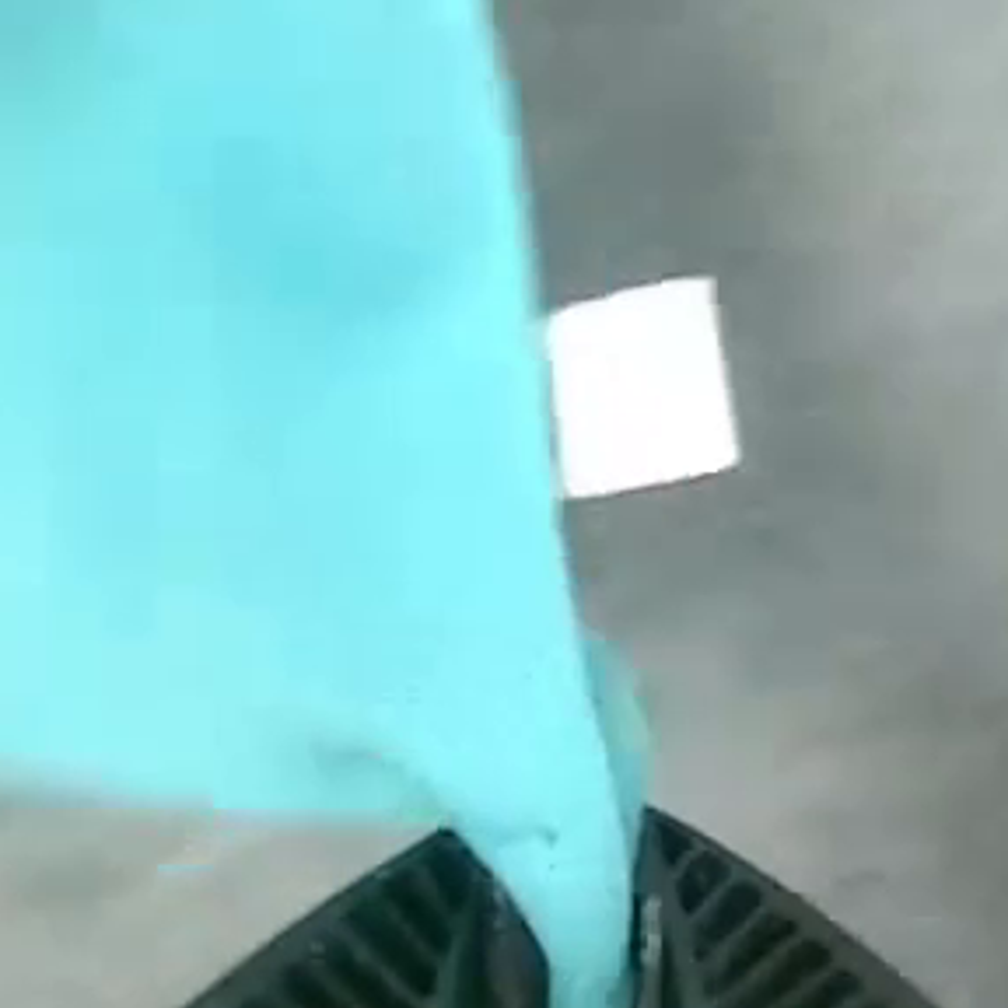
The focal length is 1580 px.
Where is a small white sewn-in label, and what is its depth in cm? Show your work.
Location: (645, 390)
Opposite edges: (623, 288), (655, 489)
Size in the image = √((655 - 623)² + (489 - 288)²) = 204 px
Physical size ≈ 4.0 cm
Distance = focal length · physical size / size in the image = 1580 · 4.0 / 204 = 31.0 cm
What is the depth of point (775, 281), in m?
0.32
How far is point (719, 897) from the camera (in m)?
0.12
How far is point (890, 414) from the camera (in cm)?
33.1
